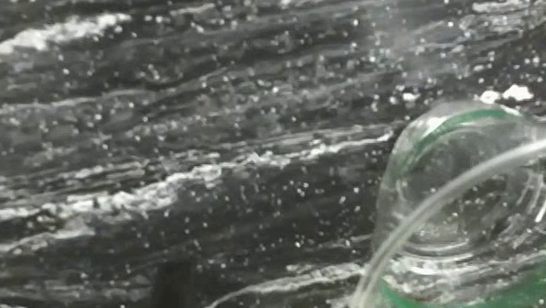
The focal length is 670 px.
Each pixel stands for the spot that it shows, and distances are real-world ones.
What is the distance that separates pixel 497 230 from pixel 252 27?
0.120 meters

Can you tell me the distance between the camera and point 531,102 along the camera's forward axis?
0.231 meters

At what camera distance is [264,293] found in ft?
0.803

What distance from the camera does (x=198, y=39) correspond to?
0.200m

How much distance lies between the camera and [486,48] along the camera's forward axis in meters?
0.219

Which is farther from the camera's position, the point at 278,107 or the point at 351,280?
the point at 351,280

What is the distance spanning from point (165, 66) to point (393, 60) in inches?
2.79

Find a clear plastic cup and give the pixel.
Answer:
[512, 285]

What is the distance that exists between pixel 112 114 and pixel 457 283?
0.141m

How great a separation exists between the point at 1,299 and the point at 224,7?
124mm

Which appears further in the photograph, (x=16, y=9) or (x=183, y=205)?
(x=183, y=205)

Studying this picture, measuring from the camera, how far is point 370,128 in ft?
0.733

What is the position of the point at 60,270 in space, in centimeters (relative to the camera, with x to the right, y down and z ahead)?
(-7.3, 4.0, 22.3)

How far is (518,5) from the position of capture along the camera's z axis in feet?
0.706

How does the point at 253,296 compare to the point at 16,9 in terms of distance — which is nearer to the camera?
the point at 16,9

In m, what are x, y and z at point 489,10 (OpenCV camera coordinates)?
(0.066, -0.043, 0.214)

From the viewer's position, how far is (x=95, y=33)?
0.193 meters

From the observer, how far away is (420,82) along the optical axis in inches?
8.65
